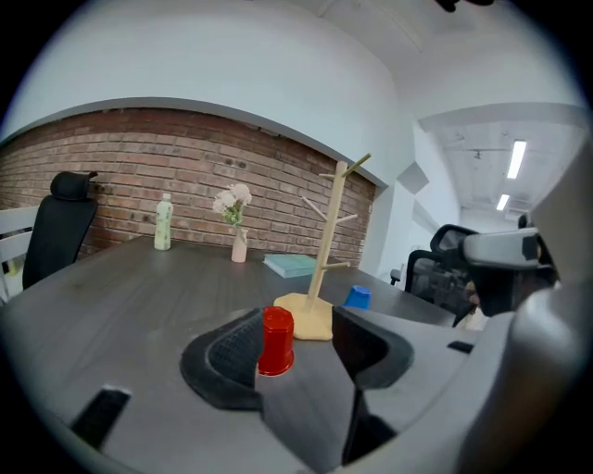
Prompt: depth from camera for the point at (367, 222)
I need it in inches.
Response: 44.7

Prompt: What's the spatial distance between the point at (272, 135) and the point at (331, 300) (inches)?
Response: 34.3

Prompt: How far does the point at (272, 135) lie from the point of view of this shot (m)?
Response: 0.698

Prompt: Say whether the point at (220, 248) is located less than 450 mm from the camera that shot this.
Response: nope

